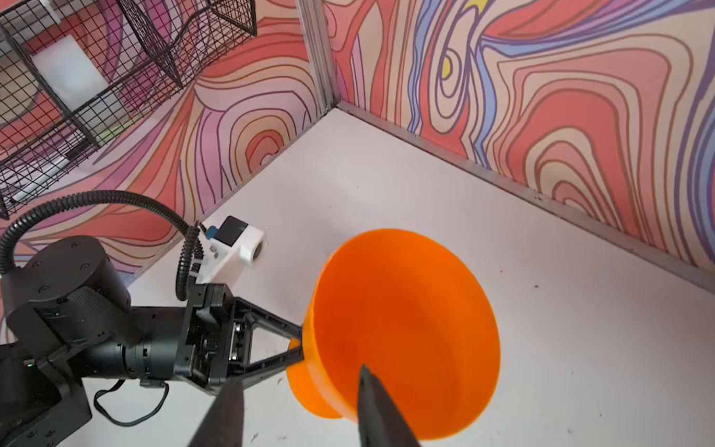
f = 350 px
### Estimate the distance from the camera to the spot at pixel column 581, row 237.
52.3 centimeters

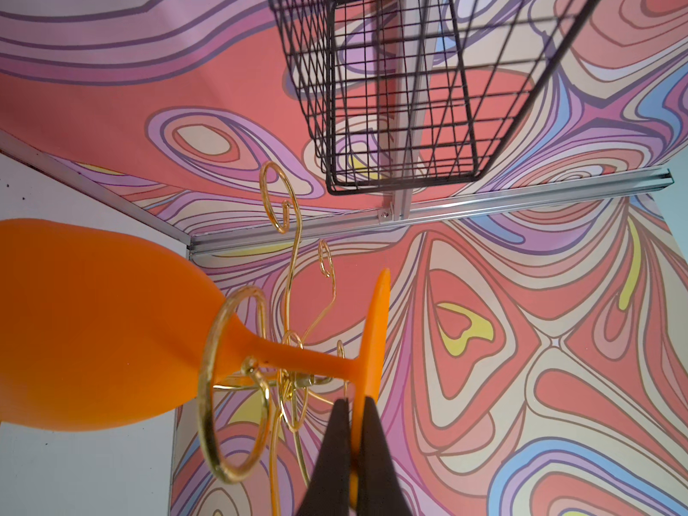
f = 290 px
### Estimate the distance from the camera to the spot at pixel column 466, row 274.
56.3 centimeters

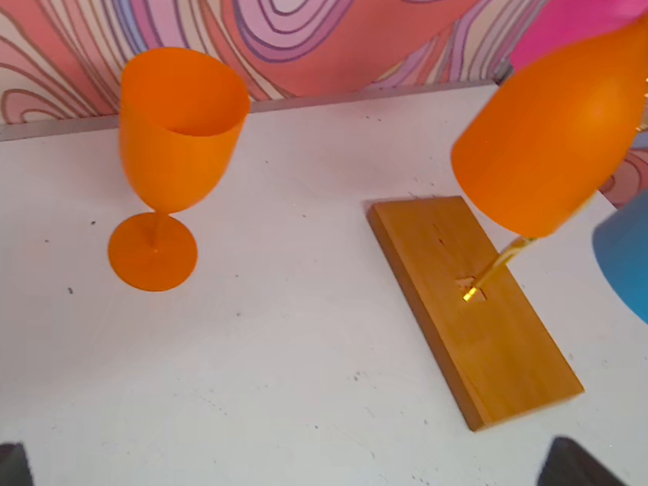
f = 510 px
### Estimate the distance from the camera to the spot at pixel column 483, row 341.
48.3 centimeters

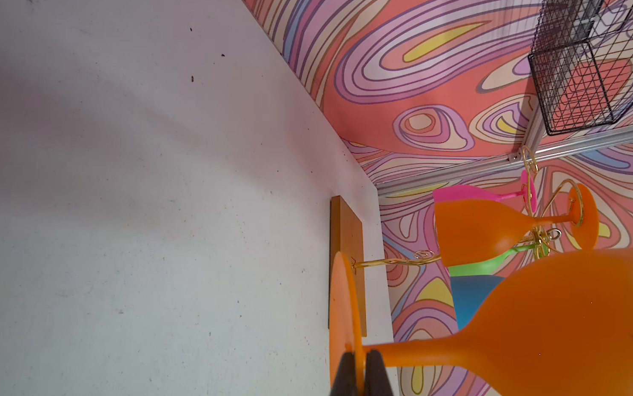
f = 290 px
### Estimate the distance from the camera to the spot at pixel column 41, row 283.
16.0 centimeters

